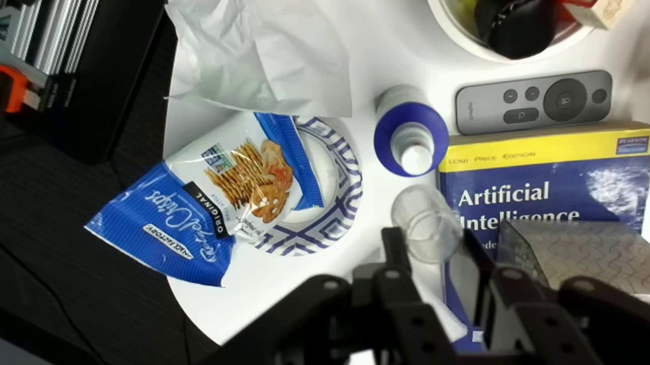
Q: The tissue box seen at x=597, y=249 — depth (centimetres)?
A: ~33.1 cm
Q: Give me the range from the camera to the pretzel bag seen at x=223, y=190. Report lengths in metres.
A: ~0.374 m
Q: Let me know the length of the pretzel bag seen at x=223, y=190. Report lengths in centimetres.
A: ~17.7 cm
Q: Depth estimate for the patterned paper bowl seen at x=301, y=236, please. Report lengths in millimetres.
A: ~448 mm
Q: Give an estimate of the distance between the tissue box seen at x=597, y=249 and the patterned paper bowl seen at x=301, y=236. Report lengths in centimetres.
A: ~27.0 cm
